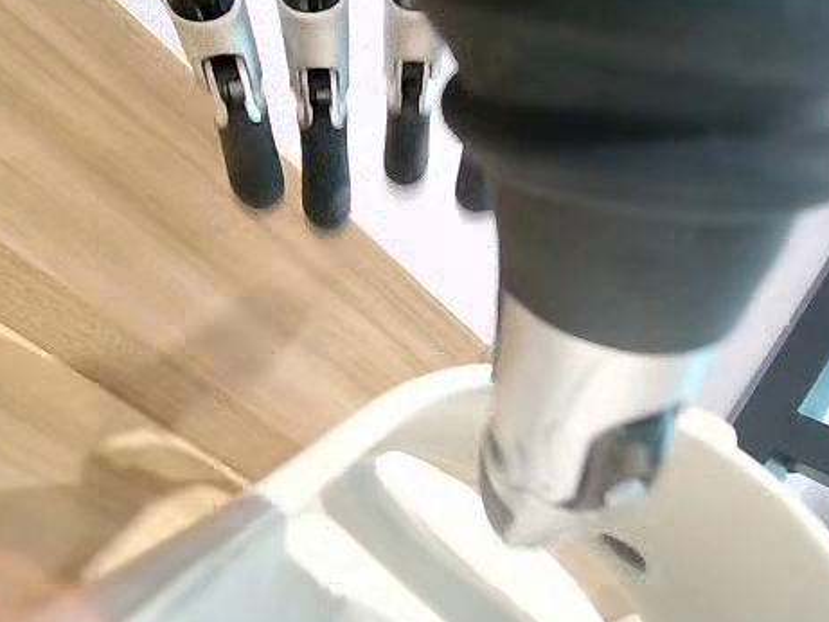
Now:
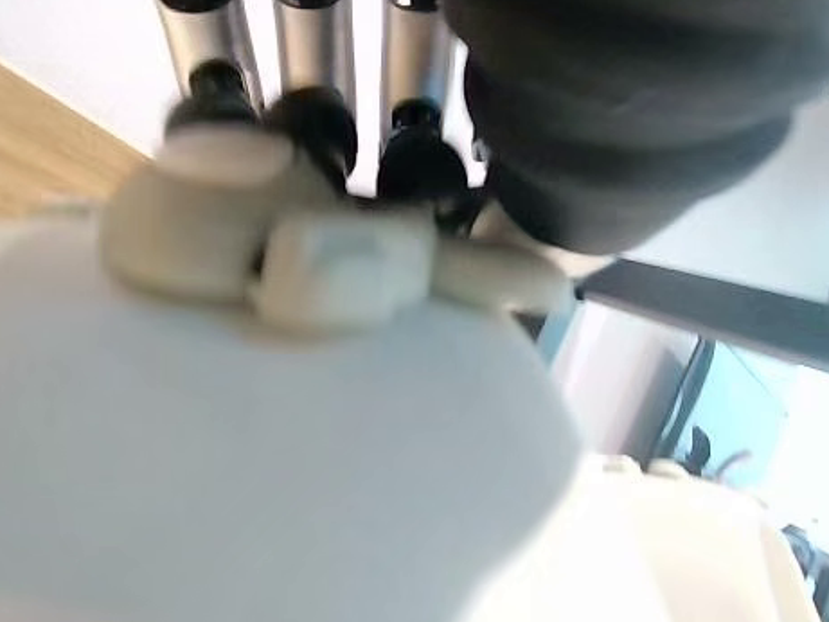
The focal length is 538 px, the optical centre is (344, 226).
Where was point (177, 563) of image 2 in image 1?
out of view
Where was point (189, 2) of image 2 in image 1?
on the gripper
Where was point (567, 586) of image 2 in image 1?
out of view
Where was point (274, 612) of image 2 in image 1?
out of view
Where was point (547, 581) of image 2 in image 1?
out of view
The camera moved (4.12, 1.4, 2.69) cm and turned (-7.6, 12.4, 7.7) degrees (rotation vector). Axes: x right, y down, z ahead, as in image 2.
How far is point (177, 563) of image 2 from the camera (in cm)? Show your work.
In image 1: out of view, so can't triangulate
Depth ≈ 6.6 cm
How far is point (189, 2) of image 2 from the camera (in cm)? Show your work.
In image 1: it moves with the camera, so can't triangulate
Depth ≈ 10.3 cm
